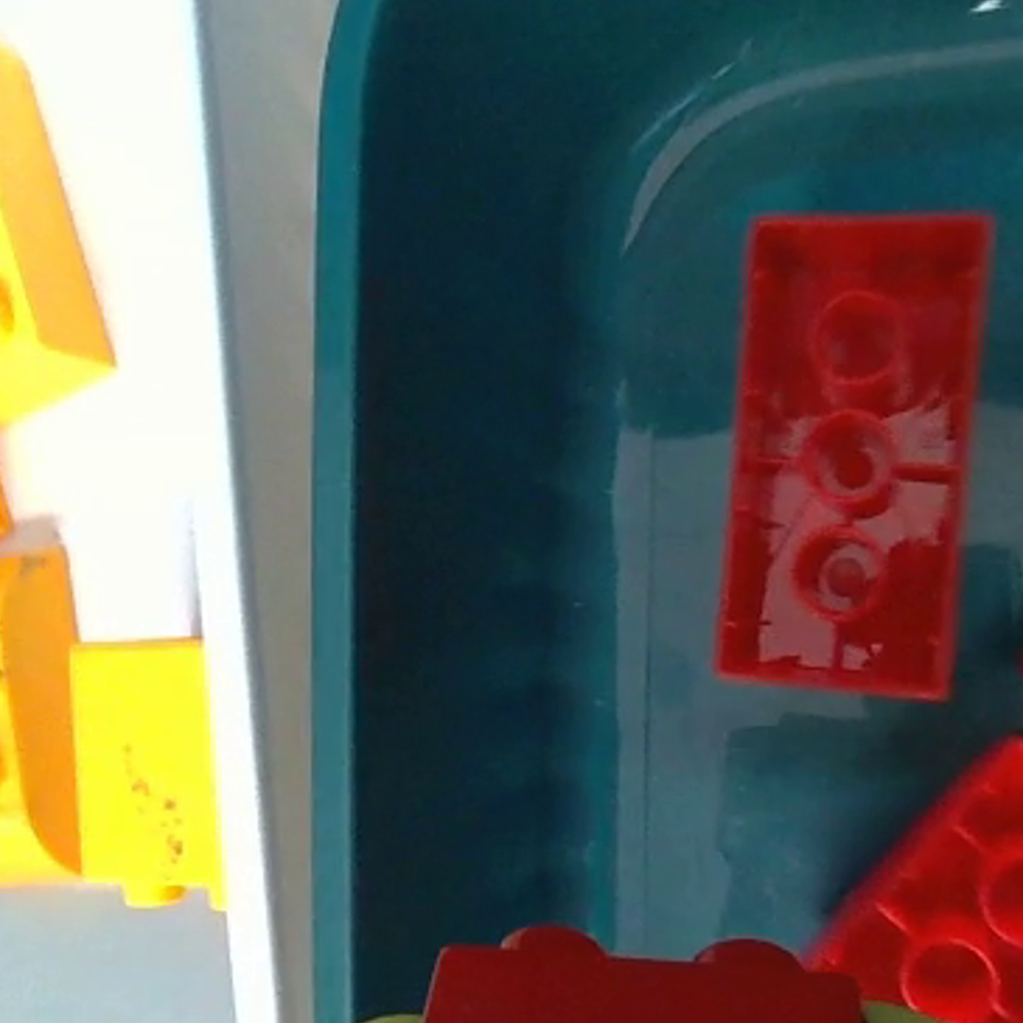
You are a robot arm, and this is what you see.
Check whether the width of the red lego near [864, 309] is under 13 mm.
no
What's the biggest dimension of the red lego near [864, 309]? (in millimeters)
63 mm
